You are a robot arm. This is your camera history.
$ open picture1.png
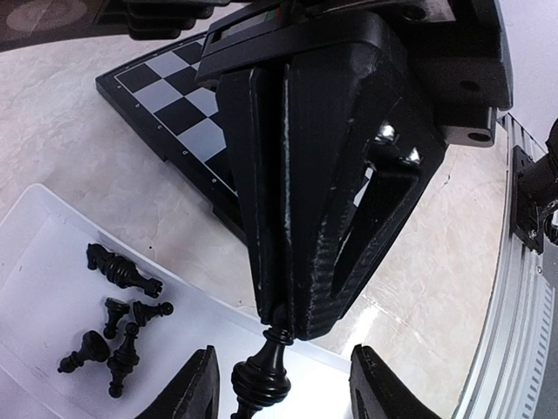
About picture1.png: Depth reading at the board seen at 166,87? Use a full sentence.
Relative to the camera, the board seen at 166,87 sits at a depth of 23.7 centimeters.
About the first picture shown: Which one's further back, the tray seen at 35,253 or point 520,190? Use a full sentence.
Looking at the tray seen at 35,253 and point 520,190, the one further back is point 520,190.
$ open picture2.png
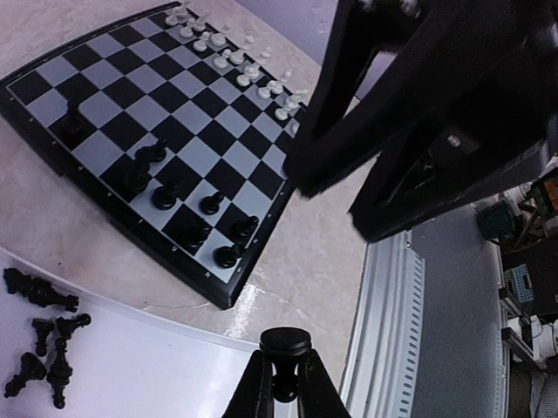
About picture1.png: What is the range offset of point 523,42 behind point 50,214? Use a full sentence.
The front-to-back separation from point 50,214 back to point 523,42 is 18.8 centimeters.
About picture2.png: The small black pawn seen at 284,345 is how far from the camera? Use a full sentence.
The photo places the small black pawn seen at 284,345 at a depth of 8.2 centimeters.
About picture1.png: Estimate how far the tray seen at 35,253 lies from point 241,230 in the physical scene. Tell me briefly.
Straight-line distance, point 241,230 to the tray seen at 35,253: 14.8 centimeters.
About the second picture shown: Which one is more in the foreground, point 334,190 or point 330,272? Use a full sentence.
In the comparison between point 334,190 and point 330,272, the closer to the camera is point 330,272.
